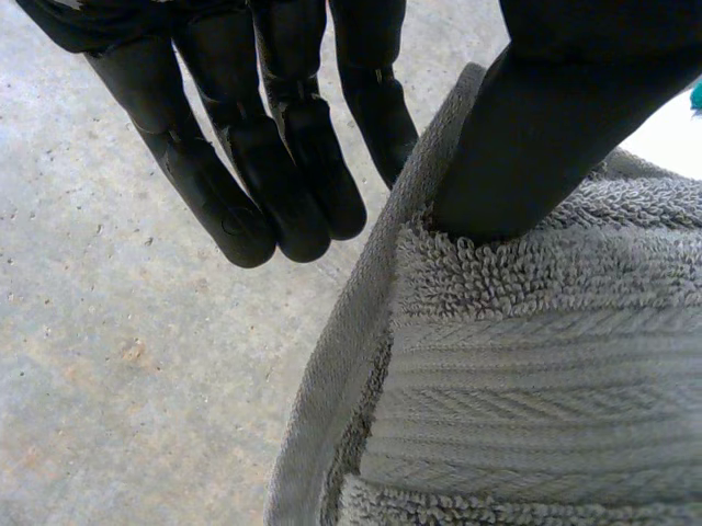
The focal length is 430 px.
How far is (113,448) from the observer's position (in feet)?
1.604

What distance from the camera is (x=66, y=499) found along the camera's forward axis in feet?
1.534

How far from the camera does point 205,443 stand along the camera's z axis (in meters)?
0.520

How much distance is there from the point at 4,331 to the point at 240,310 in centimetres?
25.3

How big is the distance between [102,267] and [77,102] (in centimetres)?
20.0

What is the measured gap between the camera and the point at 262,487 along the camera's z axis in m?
0.536

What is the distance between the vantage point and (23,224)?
18.94 inches

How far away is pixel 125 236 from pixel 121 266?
37 mm

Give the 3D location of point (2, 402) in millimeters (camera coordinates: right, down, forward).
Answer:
(-377, 147, 461)

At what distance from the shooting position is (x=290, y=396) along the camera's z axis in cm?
56.2

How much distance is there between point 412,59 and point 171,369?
55.3cm

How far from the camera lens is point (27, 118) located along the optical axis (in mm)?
490

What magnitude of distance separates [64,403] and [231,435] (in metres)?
0.190

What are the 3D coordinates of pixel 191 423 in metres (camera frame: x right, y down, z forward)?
(-0.194, 0.190, 0.518)

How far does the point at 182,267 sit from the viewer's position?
21.05 inches

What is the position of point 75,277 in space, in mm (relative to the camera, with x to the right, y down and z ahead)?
(-320, 13, 493)

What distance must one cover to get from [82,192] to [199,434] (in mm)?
320

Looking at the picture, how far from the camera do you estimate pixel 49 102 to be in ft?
1.635
